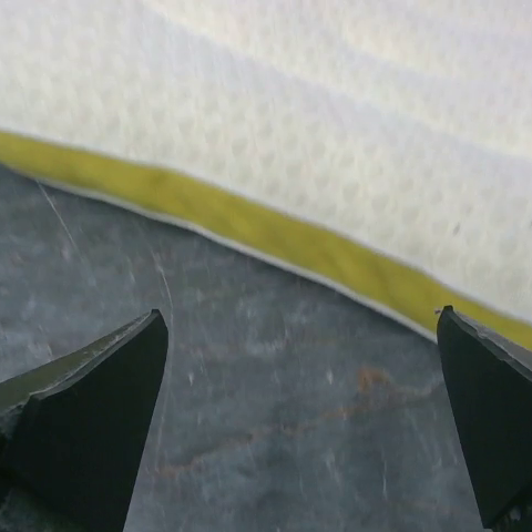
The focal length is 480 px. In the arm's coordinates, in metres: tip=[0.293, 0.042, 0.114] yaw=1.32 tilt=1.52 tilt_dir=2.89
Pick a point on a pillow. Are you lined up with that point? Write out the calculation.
Pillow: pixel (461, 155)
Going straight down, the gripper lands at: (285, 430)
Offset right in the image ≈ 0.086 m
Offset up in the image ≈ 0.121 m
Image right, in the arm's axes = (cos(yaw), sin(yaw)) = (cos(1.32), sin(1.32)) = (0.248, 0.969)
Image up, in the arm's axes = (-sin(yaw), cos(yaw)) = (-0.969, 0.248)
Move = offset right × image right + offset up × image up = 0.086 × (0.248, 0.969) + 0.121 × (-0.969, 0.248) = (-0.096, 0.113) m
Target = tip + move = (0.293, 0.042) + (-0.096, 0.113) = (0.197, 0.155) m
Distance to move = √((-0.096)² + 0.113²) = 0.148 m
Lined up (within 0.02 m)? 0.148 ≥ 0.02, so no
